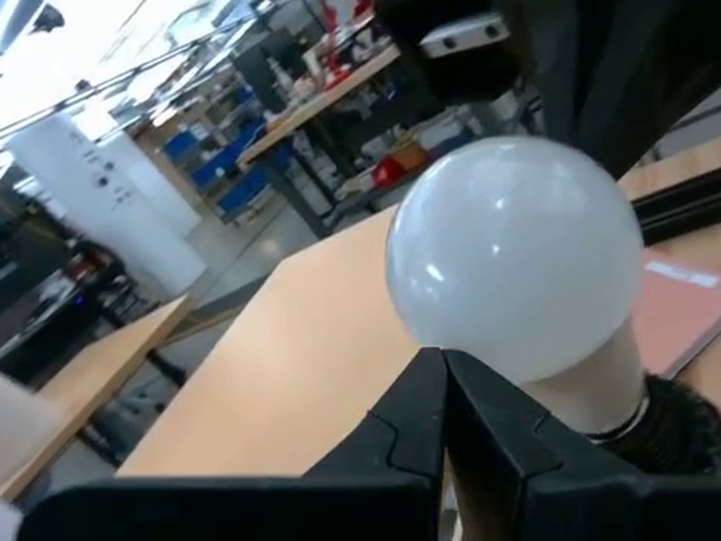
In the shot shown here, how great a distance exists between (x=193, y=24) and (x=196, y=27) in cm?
3.6

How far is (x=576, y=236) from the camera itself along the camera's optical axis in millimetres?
110

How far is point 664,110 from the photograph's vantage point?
0.142m

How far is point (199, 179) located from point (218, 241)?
2.425 ft

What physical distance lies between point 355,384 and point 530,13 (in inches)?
21.90

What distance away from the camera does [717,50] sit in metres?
0.147

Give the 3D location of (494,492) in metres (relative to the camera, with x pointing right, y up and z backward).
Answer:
(0.018, -0.030, -0.069)

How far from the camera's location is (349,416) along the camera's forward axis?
0.618 m

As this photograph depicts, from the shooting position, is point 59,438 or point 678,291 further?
point 59,438

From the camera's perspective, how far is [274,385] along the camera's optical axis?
2.669 feet

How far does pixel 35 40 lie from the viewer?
4439 millimetres

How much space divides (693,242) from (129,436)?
189.7cm

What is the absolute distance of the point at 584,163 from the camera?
4.73 inches

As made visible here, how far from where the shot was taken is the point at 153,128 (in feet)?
17.694

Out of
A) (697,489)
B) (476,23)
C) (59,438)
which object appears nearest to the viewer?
(697,489)

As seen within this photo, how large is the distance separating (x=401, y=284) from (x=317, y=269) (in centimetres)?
101.8

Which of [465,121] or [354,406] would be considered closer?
[354,406]

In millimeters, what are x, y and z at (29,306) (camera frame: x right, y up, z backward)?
(-1335, -146, -2168)

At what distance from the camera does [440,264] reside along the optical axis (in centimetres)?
11.9

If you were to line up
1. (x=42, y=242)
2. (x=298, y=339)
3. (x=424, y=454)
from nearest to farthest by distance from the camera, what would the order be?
(x=424, y=454)
(x=298, y=339)
(x=42, y=242)

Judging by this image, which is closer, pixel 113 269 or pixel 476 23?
pixel 476 23

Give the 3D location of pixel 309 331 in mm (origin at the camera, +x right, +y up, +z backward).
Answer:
(-85, -106, -893)
